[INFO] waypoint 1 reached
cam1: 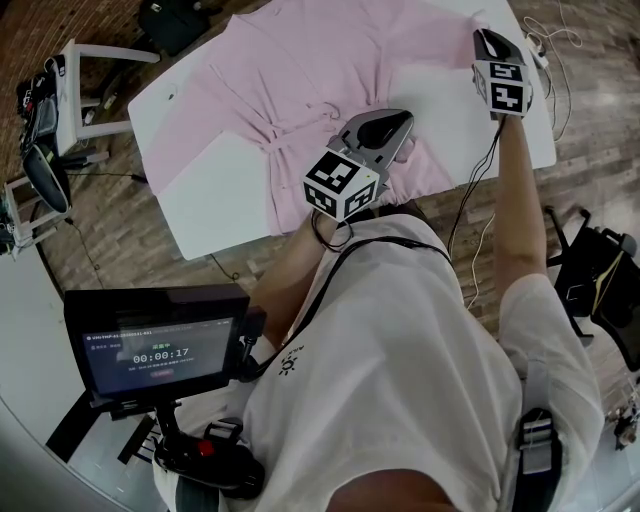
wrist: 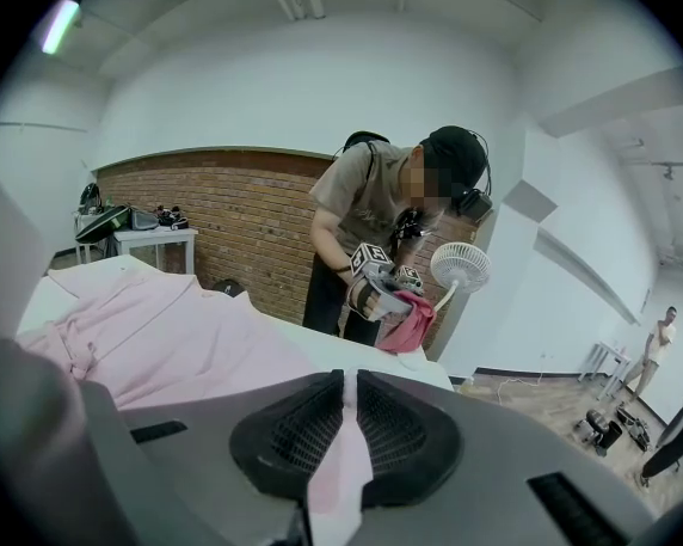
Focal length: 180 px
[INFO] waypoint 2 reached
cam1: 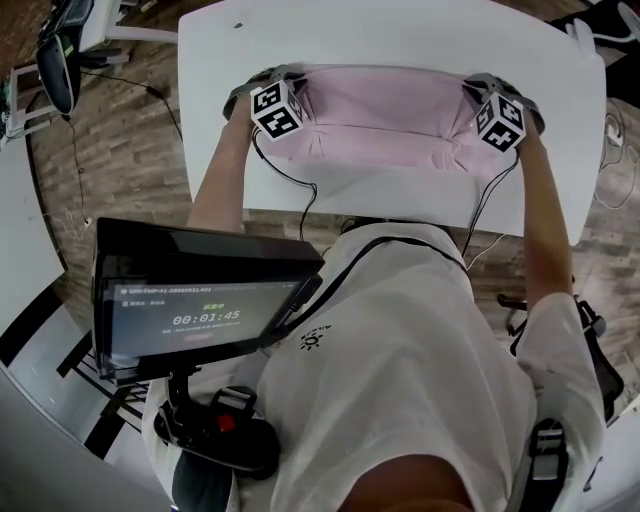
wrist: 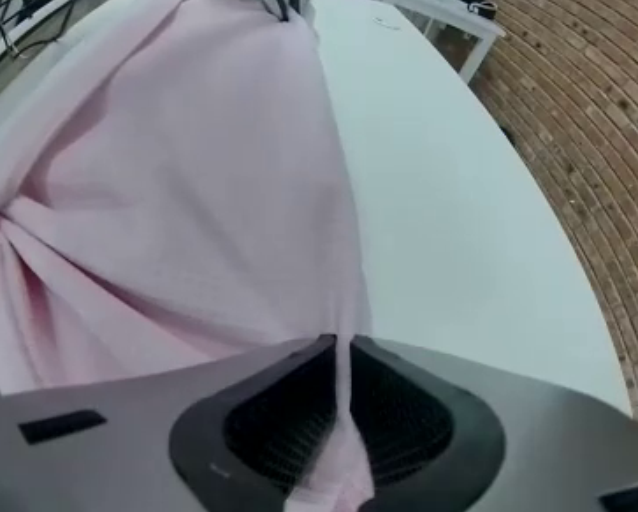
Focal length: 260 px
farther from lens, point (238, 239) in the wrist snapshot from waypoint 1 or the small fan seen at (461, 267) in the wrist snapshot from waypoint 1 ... point (238, 239) in the wrist snapshot from waypoint 1
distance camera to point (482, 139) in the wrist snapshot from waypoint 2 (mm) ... 230
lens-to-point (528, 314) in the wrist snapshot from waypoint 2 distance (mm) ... 142
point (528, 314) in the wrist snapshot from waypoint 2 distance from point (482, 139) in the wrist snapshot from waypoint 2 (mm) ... 187
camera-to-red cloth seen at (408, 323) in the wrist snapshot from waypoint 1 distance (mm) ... 337
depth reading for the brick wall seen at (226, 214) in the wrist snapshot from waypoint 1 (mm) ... 1317
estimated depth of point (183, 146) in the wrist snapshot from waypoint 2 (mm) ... 152
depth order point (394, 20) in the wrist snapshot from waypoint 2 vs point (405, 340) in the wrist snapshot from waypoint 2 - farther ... point (394, 20) in the wrist snapshot from waypoint 2
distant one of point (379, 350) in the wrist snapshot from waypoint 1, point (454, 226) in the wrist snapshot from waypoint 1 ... point (454, 226) in the wrist snapshot from waypoint 1
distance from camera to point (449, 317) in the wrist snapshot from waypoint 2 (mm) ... 134
